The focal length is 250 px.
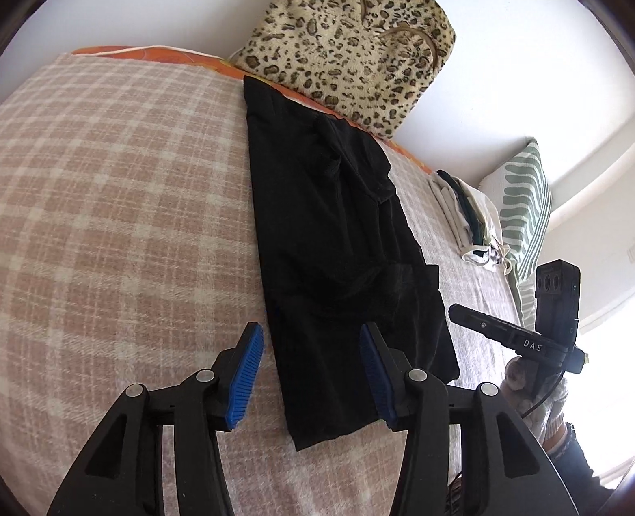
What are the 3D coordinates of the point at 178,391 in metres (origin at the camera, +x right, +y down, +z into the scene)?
(-0.044, 0.042, 0.062)

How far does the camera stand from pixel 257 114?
24.5 centimetres

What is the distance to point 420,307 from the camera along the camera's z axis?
240 mm

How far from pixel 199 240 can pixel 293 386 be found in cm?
11.2

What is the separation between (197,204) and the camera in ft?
0.547

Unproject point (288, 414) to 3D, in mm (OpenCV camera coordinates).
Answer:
(-17, 92, 127)

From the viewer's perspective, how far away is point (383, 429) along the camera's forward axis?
6.34 inches

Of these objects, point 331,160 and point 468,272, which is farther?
point 468,272

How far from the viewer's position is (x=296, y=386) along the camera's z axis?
137 mm

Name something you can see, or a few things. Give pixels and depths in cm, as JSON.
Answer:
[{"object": "leopard-print plush cushion", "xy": [349, 55], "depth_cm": 34.6}, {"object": "green-and-white striped pillow", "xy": [523, 205], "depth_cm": 64.8}, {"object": "pink-and-cream checked blanket", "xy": [113, 221], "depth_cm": 12.4}]

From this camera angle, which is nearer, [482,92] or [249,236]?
[249,236]

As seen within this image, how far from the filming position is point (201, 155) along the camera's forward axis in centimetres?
19.0

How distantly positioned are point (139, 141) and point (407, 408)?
25.4 centimetres

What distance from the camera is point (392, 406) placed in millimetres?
65

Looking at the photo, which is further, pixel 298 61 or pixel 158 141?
pixel 298 61

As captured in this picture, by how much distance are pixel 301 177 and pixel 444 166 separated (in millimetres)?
706

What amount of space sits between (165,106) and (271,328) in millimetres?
247

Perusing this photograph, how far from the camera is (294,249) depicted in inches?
7.30
